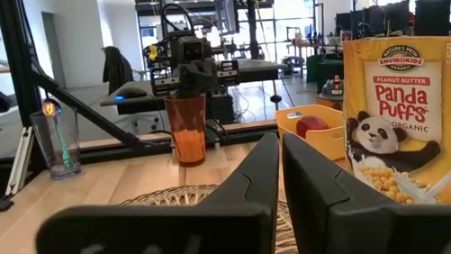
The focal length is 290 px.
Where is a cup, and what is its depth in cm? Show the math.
Pixel: (185, 128)
Edges: (172, 132), (204, 128)
Span in the image = √((204 - 172)² + (132 - 128)²) = 32 px
True span ≈ 7.0 cm
Distance from the camera = focal length × true span / span in the image = 290 × 7.0 / 32 = 63.4 cm
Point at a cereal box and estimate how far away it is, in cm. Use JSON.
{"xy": [415, 115], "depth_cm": 35.0}
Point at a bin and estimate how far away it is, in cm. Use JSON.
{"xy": [329, 136], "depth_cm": 60.9}
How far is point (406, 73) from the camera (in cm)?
34.0
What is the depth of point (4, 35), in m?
0.620
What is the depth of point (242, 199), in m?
0.059
